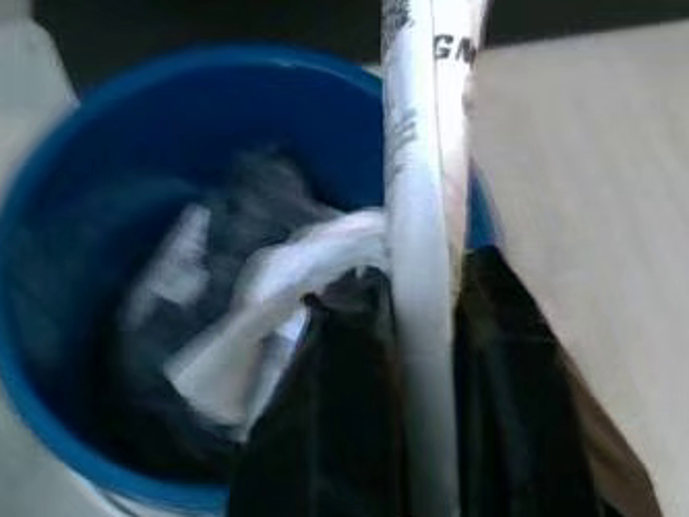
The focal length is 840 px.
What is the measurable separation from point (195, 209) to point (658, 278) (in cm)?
44.1

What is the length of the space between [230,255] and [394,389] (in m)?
0.476

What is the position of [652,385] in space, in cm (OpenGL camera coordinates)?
(27.2, -11.1, -75.5)

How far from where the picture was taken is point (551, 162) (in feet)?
2.742

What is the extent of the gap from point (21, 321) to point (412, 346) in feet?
1.487

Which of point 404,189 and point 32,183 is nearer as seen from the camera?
point 404,189

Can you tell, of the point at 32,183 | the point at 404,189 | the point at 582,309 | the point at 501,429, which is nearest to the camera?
the point at 501,429

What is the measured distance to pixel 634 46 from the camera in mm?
901

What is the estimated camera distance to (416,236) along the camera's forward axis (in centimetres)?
9.2

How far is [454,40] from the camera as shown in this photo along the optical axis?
10.3 centimetres

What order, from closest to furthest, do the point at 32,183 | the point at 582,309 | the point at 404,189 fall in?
1. the point at 404,189
2. the point at 32,183
3. the point at 582,309

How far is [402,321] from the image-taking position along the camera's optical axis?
3.47 inches

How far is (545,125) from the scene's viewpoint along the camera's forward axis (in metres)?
0.854

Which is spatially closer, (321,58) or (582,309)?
(321,58)

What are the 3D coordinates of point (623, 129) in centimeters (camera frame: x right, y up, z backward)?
(28.8, 13.4, -86.0)

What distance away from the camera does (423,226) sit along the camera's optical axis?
0.302ft

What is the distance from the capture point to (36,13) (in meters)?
0.702

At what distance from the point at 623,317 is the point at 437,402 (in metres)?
0.736

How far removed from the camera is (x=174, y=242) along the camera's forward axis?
0.644 metres

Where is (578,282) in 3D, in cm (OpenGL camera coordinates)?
(21.7, -2.1, -78.8)

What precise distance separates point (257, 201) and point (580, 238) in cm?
38.6

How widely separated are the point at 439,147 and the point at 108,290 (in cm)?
56.6
